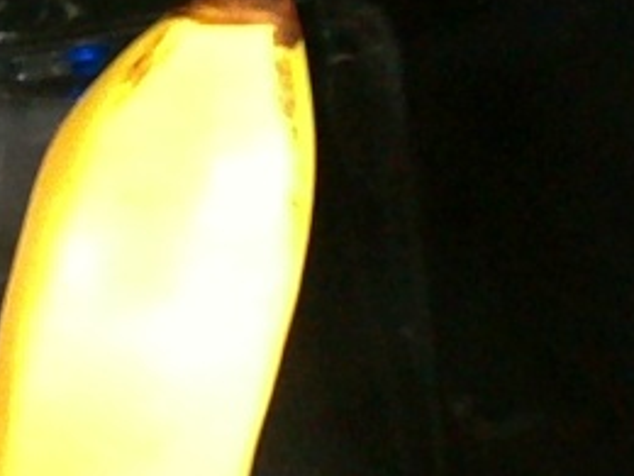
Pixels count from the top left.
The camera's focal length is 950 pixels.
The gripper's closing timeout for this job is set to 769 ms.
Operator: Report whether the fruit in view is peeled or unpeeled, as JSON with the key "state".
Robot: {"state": "unpeeled"}
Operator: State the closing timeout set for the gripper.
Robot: The gripper's closing timeout is 769 ms.
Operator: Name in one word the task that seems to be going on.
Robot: Grasping
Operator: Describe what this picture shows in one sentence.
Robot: A brightly lit, overexposed yellow banana with a brown tip fills the left side of the view against a dark background, with a small blue light near the top left.
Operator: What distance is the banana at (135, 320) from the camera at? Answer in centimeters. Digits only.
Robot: 10
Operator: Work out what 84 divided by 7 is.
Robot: 84 divided by 7 is 12.
